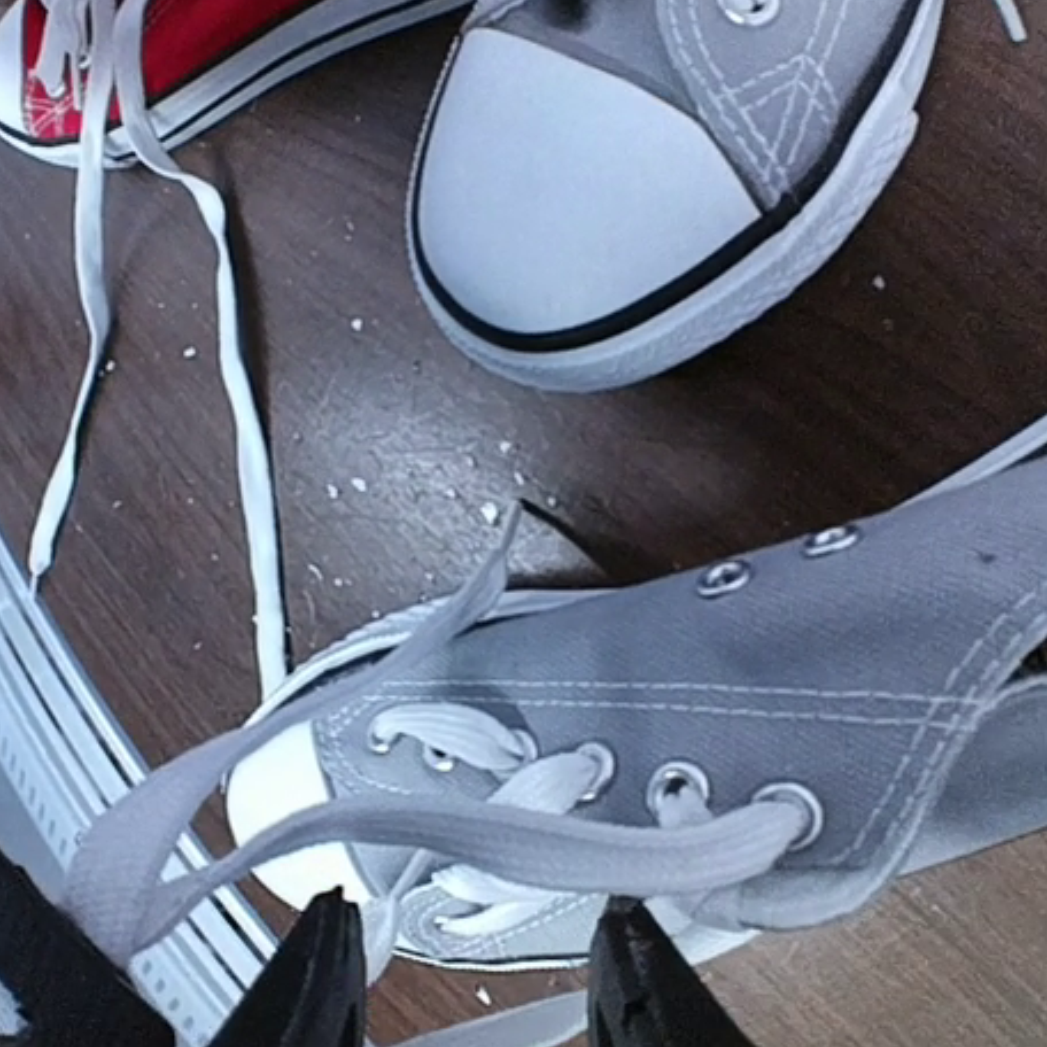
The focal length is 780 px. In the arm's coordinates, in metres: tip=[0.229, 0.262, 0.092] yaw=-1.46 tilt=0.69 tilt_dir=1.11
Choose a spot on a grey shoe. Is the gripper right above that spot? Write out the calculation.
Grey shoe: at (662, 136)
Going straight down, the gripper lands at: (688, 736)
Error right in the image ≈ 0.013 m (as if seen from straight overhead; perspective puts the point's pixel left of the landing spot)
Error up in the image ≈ 0.110 m
Image right, in the arm's axes = (cos(yaw), sin(yaw)) = (cos(-1.46), sin(-1.46)) = (0.111, -0.994)
Image up, in the arm's axes = (-sin(yaw), cos(yaw)) = (0.994, 0.111)
Move = error right × image right + error up × image up = 0.013 × (0.111, -0.994) + 0.110 × (0.994, 0.111) = (0.111, -0.001) m
Goal = tip + move = (0.229, 0.262) + (0.111, -0.001) = (0.340, 0.261) m
Distance to move = √(0.111² + (-0.001)²) = 0.111 m
Lined up (within 0.02 m)? 0.111 ≥ 0.02, so no
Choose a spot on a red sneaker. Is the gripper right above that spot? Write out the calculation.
Red sneaker: at (233, 30)
Going straight down, the gripper lands at: (688, 736)
Error right in the image ≈ -0.101 m
Error up in the image ≈ 0.177 m
Image right, in the arm's axes = (cos(yaw), sin(yaw)) = (cos(-1.46), sin(-1.46)) = (0.111, -0.994)
Image up, in the arm's axes = (-sin(yaw), cos(yaw)) = (0.994, 0.111)
Move = error right × image right + error up × image up = -0.101 × (0.111, -0.994) + 0.177 × (0.994, 0.111) = (0.165, 0.120) m
Goal = tip + move = (0.229, 0.262) + (0.165, 0.120) = (0.394, 0.382) m
Distance to move = √(0.165² + 0.120²) = 0.204 m
Lined up (within 0.02 m)? 0.204 ≥ 0.02, so no
